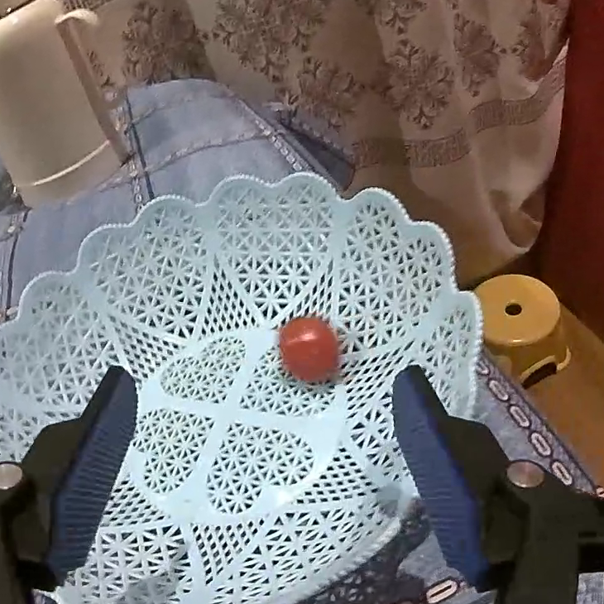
- Looking from the camera, on which side of the yellow stool near column 520, row 312 would you fail to find the small red fruit near column 309, row 346, left or right?
1. right 2. left
- 1
- Would moving the yellow stool near column 520, row 312 leftward in the camera view bring it horizontally closer to the small red fruit near column 309, row 346?
1. no 2. yes
- 2
- Moving straight at a fixed speed, which of the yellow stool near column 520, row 312 or the small red fruit near column 309, row 346 would take the camera fewer seconds to touch?
1. the yellow stool 2. the small red fruit
- 2
